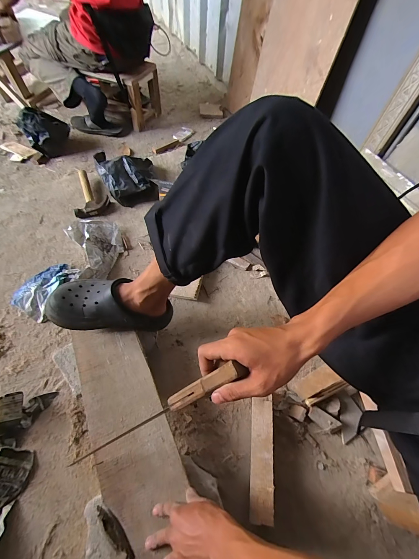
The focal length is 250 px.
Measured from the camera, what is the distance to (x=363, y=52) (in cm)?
79.8

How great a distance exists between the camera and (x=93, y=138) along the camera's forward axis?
1159 millimetres

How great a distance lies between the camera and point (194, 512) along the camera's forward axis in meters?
0.369

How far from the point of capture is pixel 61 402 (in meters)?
0.590

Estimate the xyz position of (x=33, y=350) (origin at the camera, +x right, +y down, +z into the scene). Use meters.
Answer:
(-0.459, 0.184, 0.649)

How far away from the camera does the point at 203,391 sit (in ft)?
0.960

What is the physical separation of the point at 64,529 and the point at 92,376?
0.283 m

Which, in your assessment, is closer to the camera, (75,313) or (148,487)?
(148,487)

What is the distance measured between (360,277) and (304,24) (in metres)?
1.015

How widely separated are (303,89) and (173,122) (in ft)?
2.172

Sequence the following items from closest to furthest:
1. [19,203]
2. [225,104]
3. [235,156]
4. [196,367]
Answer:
1. [235,156]
2. [196,367]
3. [19,203]
4. [225,104]

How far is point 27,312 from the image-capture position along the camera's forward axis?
686 millimetres

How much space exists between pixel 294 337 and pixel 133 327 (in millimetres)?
410

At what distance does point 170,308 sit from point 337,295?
41.3 centimetres

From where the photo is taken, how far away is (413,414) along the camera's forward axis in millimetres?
300

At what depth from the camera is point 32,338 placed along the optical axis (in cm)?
66.2

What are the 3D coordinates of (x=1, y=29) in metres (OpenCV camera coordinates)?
(-0.855, -1.029, 1.024)

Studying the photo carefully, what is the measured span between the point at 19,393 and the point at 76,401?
13.0 cm

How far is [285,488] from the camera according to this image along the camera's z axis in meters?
0.516

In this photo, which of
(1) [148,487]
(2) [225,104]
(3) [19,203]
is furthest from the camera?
(2) [225,104]

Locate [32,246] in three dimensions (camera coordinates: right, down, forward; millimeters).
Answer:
(-578, -109, 812)

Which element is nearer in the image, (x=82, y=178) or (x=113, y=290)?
(x=113, y=290)

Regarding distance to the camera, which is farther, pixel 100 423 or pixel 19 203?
pixel 19 203
